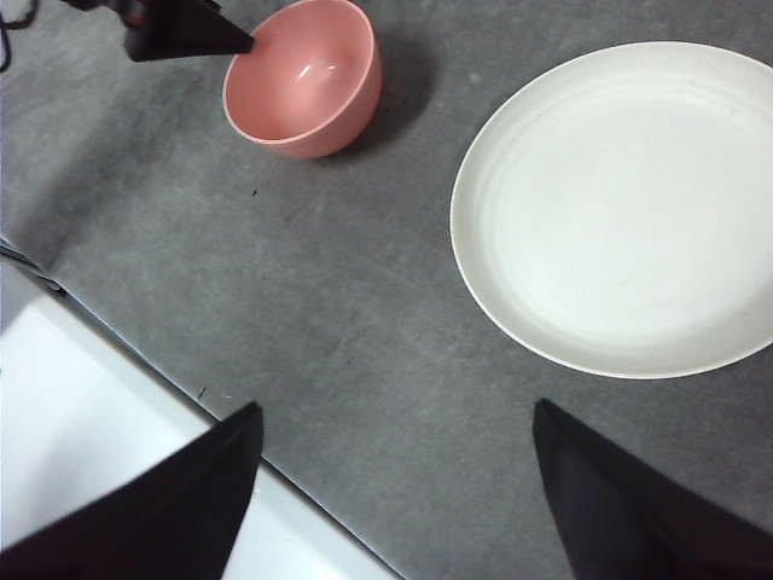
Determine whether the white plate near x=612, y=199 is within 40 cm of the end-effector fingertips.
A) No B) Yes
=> B
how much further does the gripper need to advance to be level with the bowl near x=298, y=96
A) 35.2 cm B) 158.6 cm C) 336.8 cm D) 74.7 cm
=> A
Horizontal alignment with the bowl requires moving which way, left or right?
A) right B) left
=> B
